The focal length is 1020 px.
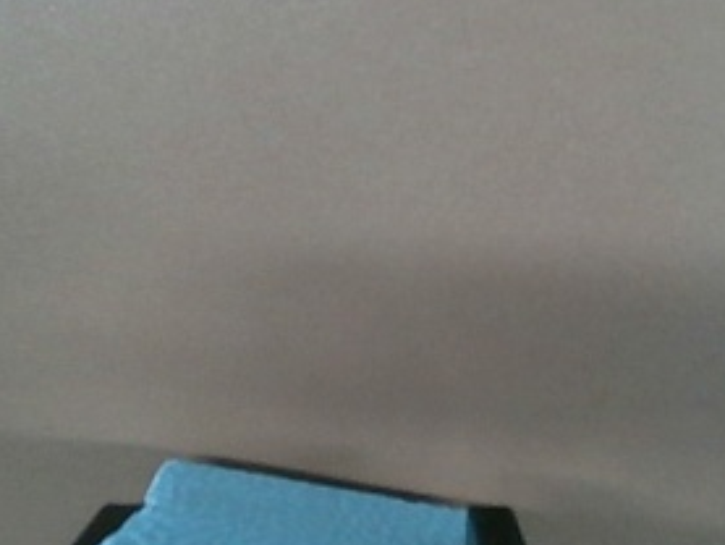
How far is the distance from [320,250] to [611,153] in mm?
54

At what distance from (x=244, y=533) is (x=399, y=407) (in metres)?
0.045

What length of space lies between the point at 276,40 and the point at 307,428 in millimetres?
70

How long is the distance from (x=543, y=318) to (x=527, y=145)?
0.031m

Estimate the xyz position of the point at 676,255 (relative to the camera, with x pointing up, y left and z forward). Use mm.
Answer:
(3, -56, 180)

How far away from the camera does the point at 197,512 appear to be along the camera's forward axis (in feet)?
0.513

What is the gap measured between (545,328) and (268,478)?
0.056 m

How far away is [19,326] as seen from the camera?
0.612 feet

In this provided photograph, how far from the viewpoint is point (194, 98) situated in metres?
0.178

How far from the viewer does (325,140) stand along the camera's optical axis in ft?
0.585

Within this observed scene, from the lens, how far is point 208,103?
0.178 m

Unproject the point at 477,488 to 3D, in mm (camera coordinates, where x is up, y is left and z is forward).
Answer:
(-39, -21, 189)

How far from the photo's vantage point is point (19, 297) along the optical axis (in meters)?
0.186

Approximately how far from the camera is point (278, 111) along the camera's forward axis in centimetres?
17.8

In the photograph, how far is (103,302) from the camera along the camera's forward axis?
0.608ft

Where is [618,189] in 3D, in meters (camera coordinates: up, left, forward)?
(0.015, -0.045, 0.178)

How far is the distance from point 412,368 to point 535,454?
0.028 metres

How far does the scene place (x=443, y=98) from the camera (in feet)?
0.578
